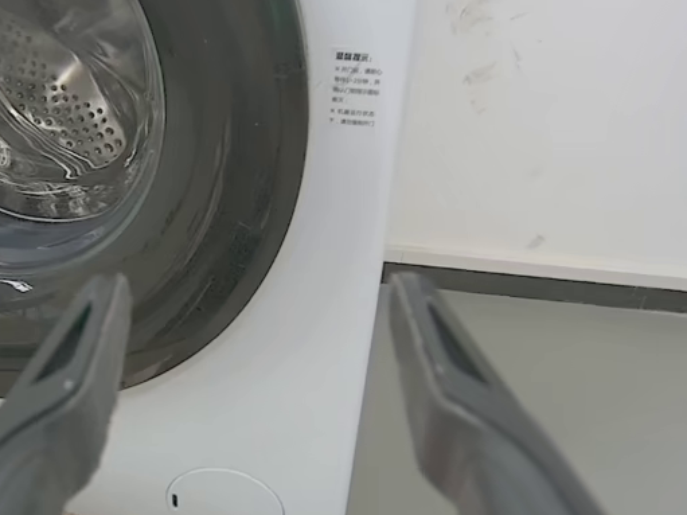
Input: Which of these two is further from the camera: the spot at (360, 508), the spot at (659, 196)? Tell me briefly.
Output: The spot at (659, 196) lies farther out.
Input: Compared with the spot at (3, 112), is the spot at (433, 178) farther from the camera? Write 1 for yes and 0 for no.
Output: 1
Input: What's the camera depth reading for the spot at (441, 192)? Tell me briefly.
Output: The spot at (441, 192) sits about 1.103 m away.
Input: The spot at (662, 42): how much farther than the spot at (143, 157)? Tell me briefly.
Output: I'd say 0.494 m.
